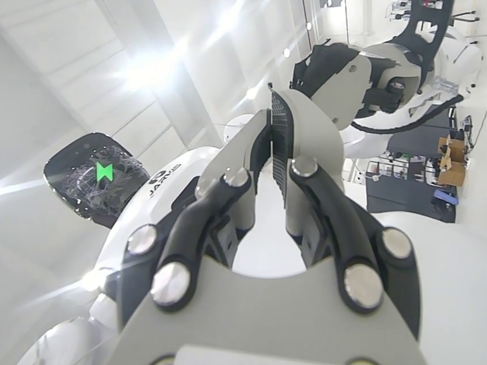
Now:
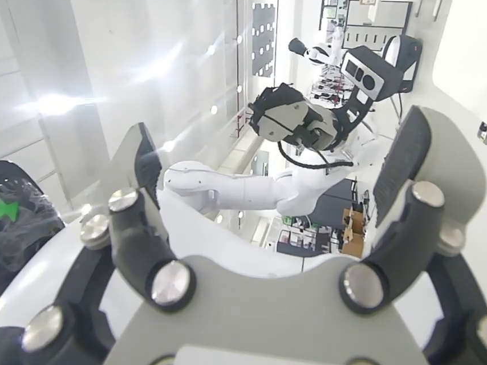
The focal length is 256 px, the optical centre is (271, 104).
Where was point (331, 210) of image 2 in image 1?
[423, 140]
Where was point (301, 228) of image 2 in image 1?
[391, 159]
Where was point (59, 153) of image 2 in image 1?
[169, 111]
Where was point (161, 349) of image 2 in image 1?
on the gripper
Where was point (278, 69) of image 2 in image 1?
out of view
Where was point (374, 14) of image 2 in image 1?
out of view
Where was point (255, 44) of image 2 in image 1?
out of view
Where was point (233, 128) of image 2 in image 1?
hidden
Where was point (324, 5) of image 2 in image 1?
out of view
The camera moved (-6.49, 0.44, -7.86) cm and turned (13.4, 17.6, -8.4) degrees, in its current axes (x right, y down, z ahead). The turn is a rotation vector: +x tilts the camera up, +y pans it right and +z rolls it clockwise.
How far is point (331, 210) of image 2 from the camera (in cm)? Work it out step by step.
In image 1: (423, 140)
Lens distortion: small
With the camera's turn undone = (423, 140) rotated by (-13.4, -17.6, 8.4) degrees = (326, 212)
Shift in x = 326 - 331 = -5 px, too small to triangulate
Depth ≈ 461.1 cm
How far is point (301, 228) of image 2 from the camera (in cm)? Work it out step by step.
In image 1: (391, 159)
Lens distortion: small
With the camera's turn undone = (391, 159) rotated by (-13.4, -17.6, 8.4) degrees = (297, 230)
Shift in x = 297 - 301 = -4 px, too small to triangulate
Depth ≈ 481.7 cm
